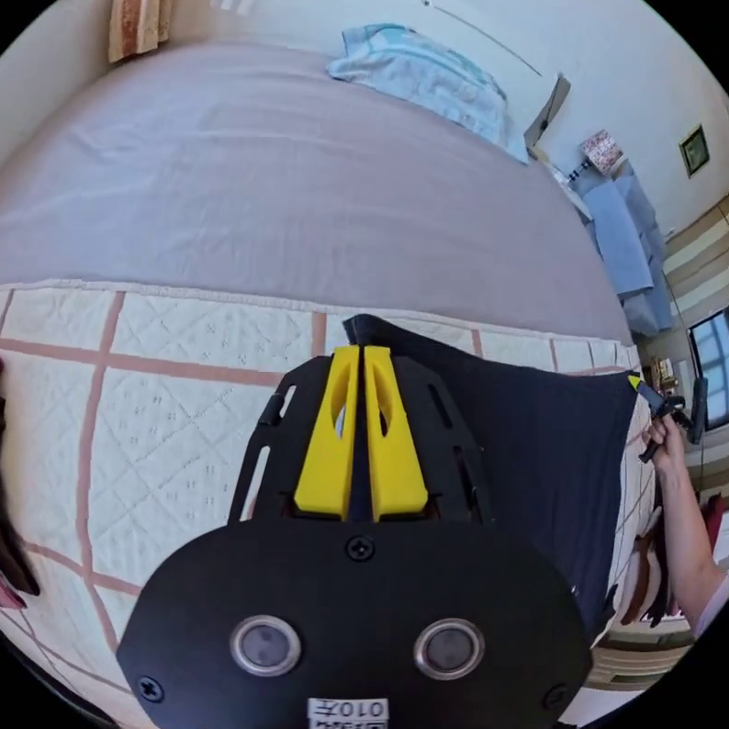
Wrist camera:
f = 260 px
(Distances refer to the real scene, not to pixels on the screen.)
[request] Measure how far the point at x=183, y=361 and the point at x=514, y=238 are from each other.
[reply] roughly 23.1in
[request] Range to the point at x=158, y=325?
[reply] I'd estimate 7.1in.
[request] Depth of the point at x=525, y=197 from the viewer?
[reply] The camera is 22.3in from the point at x=525, y=197.
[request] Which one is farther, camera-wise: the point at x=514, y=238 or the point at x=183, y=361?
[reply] The more distant is the point at x=514, y=238.
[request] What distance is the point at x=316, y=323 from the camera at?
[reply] Maybe 9.2in.
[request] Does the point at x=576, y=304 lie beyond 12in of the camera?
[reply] Yes.
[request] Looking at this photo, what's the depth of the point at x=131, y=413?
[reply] It's 6.0in away.
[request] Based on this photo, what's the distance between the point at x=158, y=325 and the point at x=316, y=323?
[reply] Looks like 5.8in.
